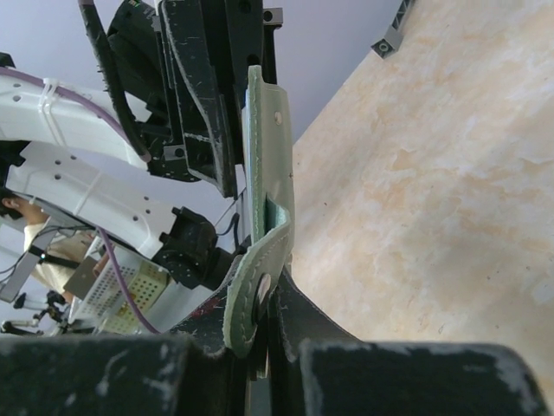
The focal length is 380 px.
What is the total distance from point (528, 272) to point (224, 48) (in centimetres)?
23.4

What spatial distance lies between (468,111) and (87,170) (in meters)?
0.435

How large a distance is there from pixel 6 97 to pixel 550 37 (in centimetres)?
51.1

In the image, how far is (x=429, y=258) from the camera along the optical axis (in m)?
0.313

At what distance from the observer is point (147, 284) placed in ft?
2.991

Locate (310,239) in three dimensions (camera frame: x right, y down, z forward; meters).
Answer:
(0.044, 0.042, 0.494)

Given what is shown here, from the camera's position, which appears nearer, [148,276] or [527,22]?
[527,22]

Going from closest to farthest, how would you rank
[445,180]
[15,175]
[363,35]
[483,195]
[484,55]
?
[483,195] → [445,180] → [484,55] → [15,175] → [363,35]

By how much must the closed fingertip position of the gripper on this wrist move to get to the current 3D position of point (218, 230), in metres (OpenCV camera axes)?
(-0.127, 0.029, 0.703)

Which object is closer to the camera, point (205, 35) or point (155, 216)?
point (205, 35)

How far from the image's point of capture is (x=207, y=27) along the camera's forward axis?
0.209 metres

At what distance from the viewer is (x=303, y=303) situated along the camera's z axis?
0.306ft

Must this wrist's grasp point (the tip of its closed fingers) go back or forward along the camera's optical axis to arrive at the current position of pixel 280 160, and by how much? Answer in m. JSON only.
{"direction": "back", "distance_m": 0.043}

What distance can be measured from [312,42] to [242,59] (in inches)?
21.55

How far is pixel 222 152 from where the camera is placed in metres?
0.185

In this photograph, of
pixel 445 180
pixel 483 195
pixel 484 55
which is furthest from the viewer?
pixel 484 55

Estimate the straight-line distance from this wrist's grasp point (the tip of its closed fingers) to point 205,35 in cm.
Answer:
13.4

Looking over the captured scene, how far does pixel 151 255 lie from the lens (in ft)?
1.617

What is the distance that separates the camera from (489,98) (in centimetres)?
35.5

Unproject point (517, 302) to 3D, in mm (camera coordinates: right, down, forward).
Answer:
(152, 60, 236)

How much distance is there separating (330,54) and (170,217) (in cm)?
44.1

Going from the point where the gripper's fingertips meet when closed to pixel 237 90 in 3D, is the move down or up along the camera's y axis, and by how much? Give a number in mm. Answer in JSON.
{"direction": "up", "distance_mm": 83}

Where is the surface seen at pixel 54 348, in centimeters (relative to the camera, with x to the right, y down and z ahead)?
(-2.0, 1.2, 3.3)

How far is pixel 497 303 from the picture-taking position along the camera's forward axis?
24.7cm

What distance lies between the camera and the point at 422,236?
333 mm

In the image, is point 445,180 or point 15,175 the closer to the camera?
point 445,180

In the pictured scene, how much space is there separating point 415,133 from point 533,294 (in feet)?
0.780
